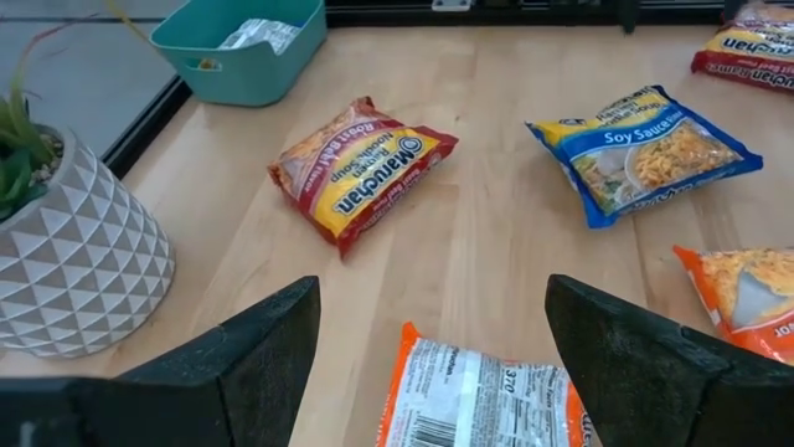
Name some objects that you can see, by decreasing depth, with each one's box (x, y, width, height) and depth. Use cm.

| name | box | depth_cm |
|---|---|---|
| white packet | [218, 19, 82, 37] | 49.2 |
| teal plastic basket | [150, 0, 178, 107] | 42.1 |
| red ramen noodle packet | [691, 2, 103, 90] | 38.3 |
| orange ramen noodle packet | [269, 97, 189, 159] | 33.0 |
| blue ramen noodle packet | [526, 86, 237, 142] | 30.4 |
| white geometric plant pot | [0, 128, 175, 230] | 24.8 |
| orange ramen noodle packet | [674, 246, 120, 119] | 24.0 |
| orange ramen noodle packet | [376, 323, 217, 124] | 22.3 |

